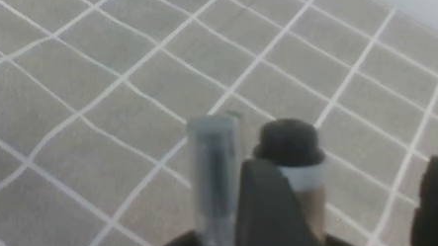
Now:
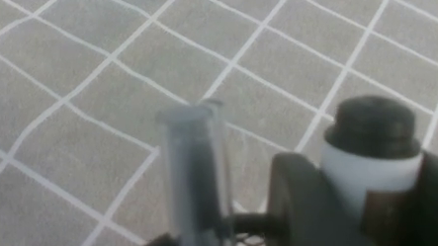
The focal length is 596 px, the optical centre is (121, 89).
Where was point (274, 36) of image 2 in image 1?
[268, 69]
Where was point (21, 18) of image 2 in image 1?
[42, 37]
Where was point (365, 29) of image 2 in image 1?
[350, 68]
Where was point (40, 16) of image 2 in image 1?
[59, 37]
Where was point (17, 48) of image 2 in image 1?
[38, 65]
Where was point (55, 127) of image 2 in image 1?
[71, 138]
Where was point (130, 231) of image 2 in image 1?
[134, 233]
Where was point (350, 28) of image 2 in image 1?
[337, 66]
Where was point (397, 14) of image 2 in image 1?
[381, 56]
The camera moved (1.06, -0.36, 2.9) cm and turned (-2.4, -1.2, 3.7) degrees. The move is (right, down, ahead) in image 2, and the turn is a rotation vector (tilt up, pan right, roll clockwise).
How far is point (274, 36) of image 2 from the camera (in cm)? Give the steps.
Match in image 1: (268, 69)
Lens distortion: small
Without the rotation = (268, 69) rotated by (2.4, 1.2, -3.7) degrees = (279, 34)
Disparity in x = 279 − 274 = 5 px, too small to triangulate
Estimated depth ≈ 30.8 cm
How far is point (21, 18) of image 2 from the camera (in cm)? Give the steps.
Match in image 1: (42, 37)
Lens distortion: small
Without the rotation = (42, 37) rotated by (2.4, 1.2, -3.7) degrees = (50, 17)
Disparity in x = 50 − 21 = 29 px
Pixels from centre = 50 − 121 = -71 px
Depth = (focal length × move right − pixels from centre × move ahead) / disparity = (596 × 1.06 − (-71) × 2.9) / 29 = (631.76 − (-205.9)) / 29 = 837.66 / 29 = 28.9 cm
